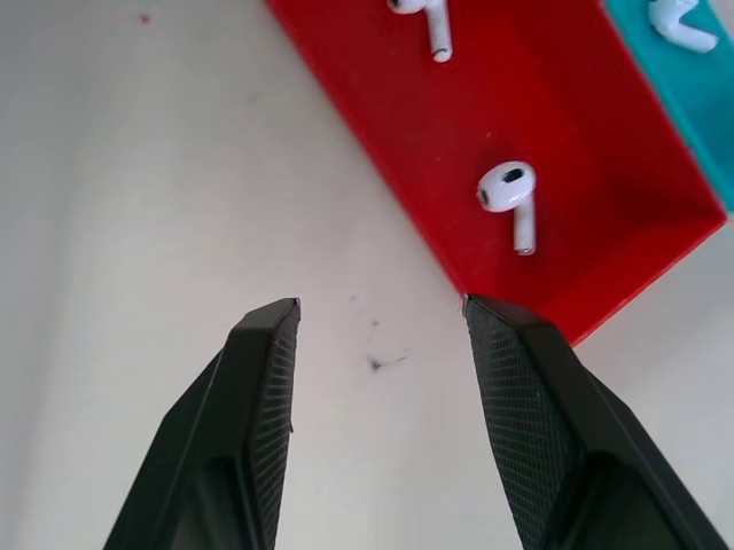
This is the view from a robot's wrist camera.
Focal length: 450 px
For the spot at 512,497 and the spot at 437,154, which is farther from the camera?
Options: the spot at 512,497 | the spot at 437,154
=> the spot at 437,154
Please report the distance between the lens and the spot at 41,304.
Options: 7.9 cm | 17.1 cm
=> 17.1 cm
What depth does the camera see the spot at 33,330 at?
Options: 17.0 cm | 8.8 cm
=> 17.0 cm
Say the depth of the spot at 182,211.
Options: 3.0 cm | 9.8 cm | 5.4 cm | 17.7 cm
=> 17.7 cm
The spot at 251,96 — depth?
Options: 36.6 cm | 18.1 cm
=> 18.1 cm
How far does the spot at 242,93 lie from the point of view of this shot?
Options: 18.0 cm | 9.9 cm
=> 18.0 cm
